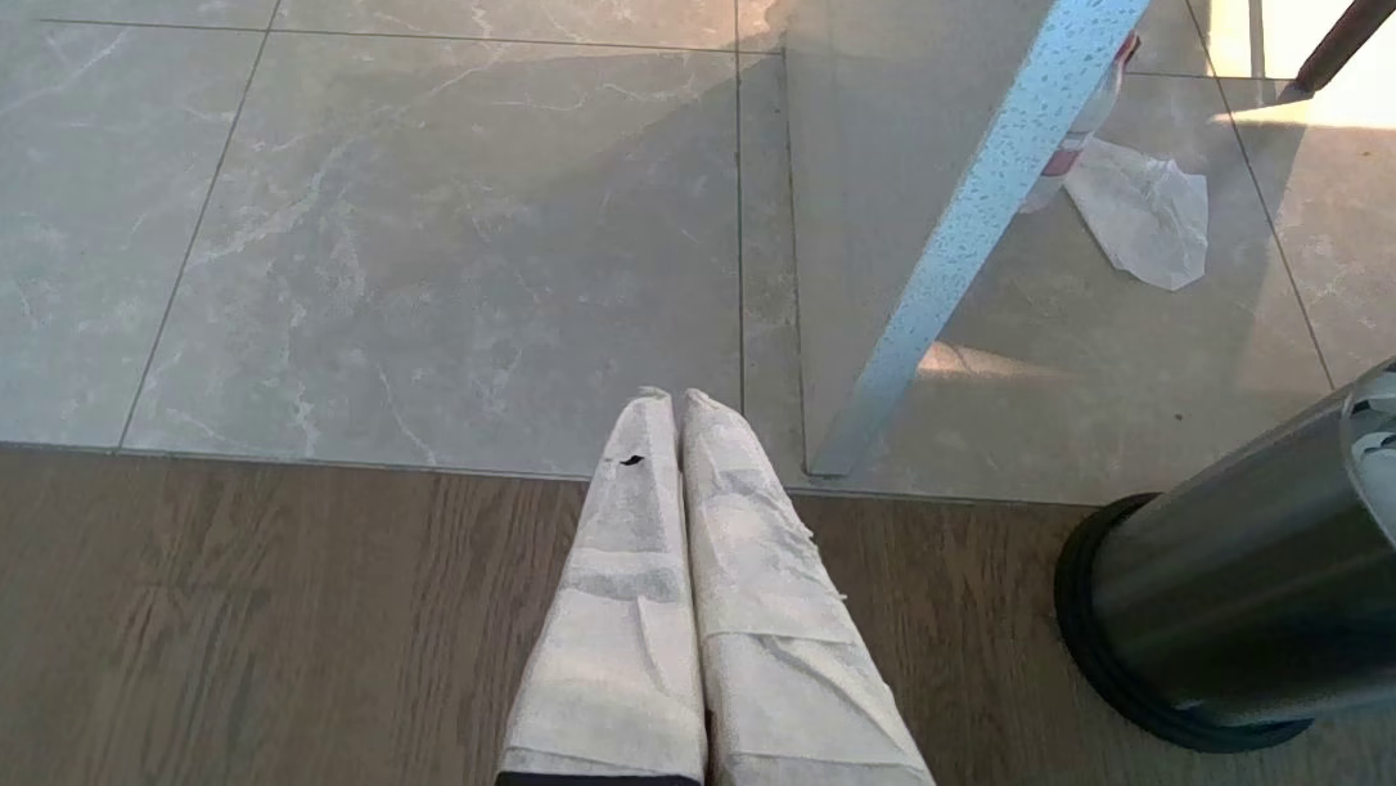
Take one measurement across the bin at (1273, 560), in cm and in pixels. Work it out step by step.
Actual size ≈ 18.5 cm
Edges: (1222, 462), (1349, 706)
Size in pixels = √((1349 − 1222)² + (706 − 462)²) = 275 px
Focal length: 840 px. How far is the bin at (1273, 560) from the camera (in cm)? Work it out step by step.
Depth = focal length × actual size / size in pixels = 840 × 18.5 / 275 = 56.5 cm
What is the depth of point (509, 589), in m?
0.753
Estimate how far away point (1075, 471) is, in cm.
81.1
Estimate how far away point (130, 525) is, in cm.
77.4
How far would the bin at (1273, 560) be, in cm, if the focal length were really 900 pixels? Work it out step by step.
Depth = focal length × actual size / size in pixels = 900 × 18.5 / 275 = 60.5 cm
